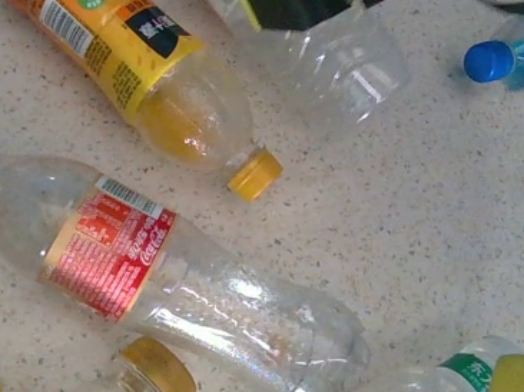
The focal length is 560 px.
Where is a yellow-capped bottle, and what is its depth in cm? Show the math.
Location: (171, 89)
Opposite edges: (101, 89), (172, 20)
Size in pixels = √((172 − 101)² + (89 − 20)²) = 99 px
Physical size ≈ 5.4 cm
Distance = focal length × physical size / size in pixels = 560 × 5.4 / 99 = 30.5 cm
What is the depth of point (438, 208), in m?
0.395
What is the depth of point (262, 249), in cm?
34.1
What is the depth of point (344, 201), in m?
0.373
